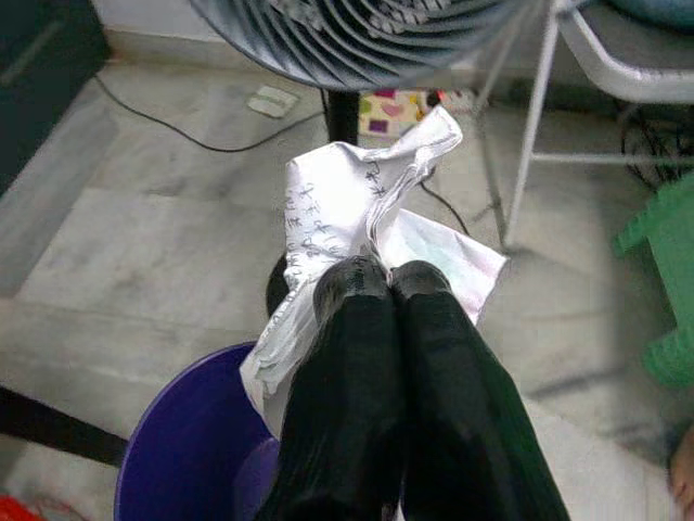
Query: Where along the depth axis is the point at [27, 39], counting from the camera (mm)? No need to be exact.
Result: ~907mm.
Query: Is the crumpled white printed paper at [336, 212] at a shallower depth than the point at [260, 89]? Answer yes or no.
Result: Yes.
Query: Report the depth value at the point at [531, 234]. Give it in mm. No need to be exact.
Result: ~883mm.
Query: Which is at a greater distance from the camera, the point at [401, 215] or the point at [625, 503]?
Result: The point at [625, 503].
